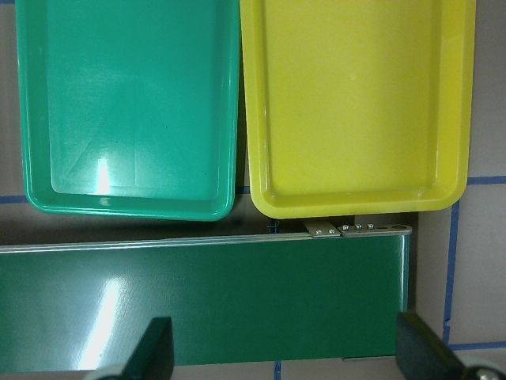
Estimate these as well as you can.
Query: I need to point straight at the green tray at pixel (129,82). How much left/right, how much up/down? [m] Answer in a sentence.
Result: Pointing the fingers straight at the green tray at pixel (129,82) calls for a shift of 0.164 m to the left and 0.154 m up.
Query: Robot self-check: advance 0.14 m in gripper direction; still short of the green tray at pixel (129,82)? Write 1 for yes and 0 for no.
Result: 1
